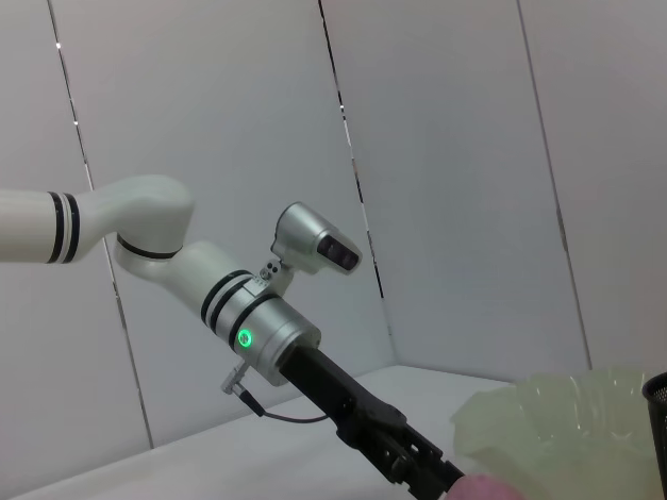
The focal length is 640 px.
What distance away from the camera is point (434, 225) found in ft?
2.935

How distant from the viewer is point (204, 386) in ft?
3.078

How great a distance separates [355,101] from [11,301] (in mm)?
557

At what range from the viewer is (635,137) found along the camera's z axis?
605 mm

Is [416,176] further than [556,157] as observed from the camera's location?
Yes

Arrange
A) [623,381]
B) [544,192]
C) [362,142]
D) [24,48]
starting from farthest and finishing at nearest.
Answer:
[362,142], [24,48], [544,192], [623,381]

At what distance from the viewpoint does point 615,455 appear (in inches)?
18.56

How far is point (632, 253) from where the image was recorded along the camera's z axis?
2.083 feet

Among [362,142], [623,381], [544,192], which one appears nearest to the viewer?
[623,381]

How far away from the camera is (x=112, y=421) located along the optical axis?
0.882 meters

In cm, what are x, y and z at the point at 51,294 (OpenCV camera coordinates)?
(-36.9, 5.8, 85.7)

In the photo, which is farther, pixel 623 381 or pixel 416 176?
pixel 416 176

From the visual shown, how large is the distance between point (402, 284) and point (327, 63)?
370 millimetres

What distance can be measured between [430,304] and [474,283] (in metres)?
0.115

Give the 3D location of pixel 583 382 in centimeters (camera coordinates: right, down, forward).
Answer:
(24.0, 12.7, 61.8)

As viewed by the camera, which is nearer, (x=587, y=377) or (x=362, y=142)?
(x=587, y=377)

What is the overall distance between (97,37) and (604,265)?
710 mm

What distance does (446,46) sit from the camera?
0.797 metres

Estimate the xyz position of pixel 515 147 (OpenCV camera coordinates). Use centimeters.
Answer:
(20.7, -11.7, 73.5)

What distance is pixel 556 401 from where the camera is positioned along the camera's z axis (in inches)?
24.00

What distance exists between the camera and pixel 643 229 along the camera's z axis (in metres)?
0.620

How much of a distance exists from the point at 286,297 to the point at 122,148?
0.318 m

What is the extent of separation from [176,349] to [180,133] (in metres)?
0.309
